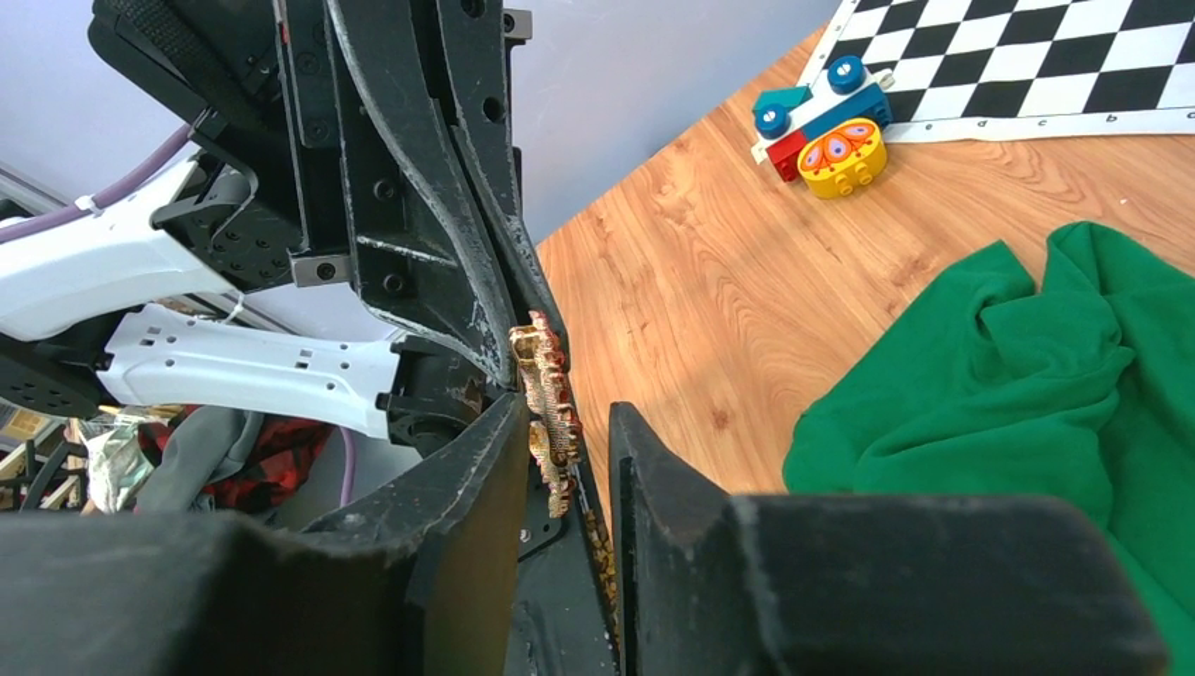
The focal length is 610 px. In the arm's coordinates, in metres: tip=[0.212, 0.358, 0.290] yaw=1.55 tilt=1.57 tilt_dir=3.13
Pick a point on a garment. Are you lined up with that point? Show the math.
Garment: pixel (1018, 393)
Where the gripper would land if it went straight down: (567, 407)
Gap right in the image: about 0.108 m
Gap up in the image: about 0.079 m
Image right, in the arm's axes = (cos(yaw), sin(yaw)) = (cos(1.55), sin(1.55)) = (0.021, 1.000)
Image up, in the arm's axes = (-sin(yaw), cos(yaw)) = (-1.000, 0.021)
Move = gap right * image right + gap up * image up = 0.108 * (0.021, 1.000) + 0.079 * (-1.000, 0.021) = (-0.077, 0.110) m
Goal = tip + move = (0.212, 0.358) + (-0.077, 0.110) = (0.135, 0.468) m
Distance to move = sqrt((-0.077)^2 + 0.110^2) = 0.134 m
Lined up (within 0.02 m)? 0.134 >= 0.02, so no
